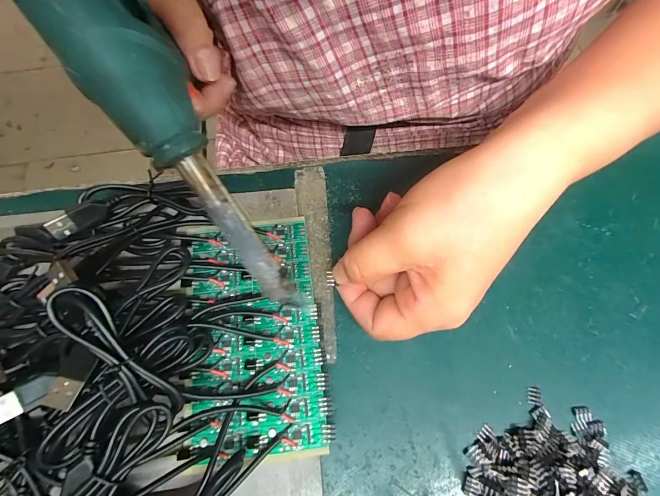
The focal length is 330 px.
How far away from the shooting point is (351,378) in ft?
0.674

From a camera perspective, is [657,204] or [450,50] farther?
[657,204]

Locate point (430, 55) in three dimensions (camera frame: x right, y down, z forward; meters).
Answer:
(0.059, -0.112, 0.192)

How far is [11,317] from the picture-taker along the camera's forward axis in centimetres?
18.9

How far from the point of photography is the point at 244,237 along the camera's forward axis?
0.541ft

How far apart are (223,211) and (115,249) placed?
0.282ft

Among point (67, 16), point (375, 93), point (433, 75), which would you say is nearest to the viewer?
point (67, 16)

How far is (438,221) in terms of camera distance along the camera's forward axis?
0.147m

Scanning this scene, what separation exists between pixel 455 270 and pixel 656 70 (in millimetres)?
129

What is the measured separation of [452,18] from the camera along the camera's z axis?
172 millimetres

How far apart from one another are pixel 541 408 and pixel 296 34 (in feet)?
0.857

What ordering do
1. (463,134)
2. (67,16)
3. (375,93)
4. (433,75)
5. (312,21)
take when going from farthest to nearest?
(463,134) > (375,93) > (433,75) > (312,21) > (67,16)

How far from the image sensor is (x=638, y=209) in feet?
0.780

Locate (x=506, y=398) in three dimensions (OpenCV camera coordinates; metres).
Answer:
(0.108, 0.092, 0.201)

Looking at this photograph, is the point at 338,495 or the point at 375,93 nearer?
the point at 338,495

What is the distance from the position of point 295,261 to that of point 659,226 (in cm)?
25.9

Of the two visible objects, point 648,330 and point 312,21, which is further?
point 648,330

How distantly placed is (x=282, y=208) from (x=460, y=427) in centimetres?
17.7

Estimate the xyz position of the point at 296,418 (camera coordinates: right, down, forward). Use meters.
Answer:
(-0.019, 0.097, 0.188)

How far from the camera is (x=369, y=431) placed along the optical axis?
19.6 centimetres

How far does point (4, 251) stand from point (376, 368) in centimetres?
24.2

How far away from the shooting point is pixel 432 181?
0.505 feet

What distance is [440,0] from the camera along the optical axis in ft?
0.539
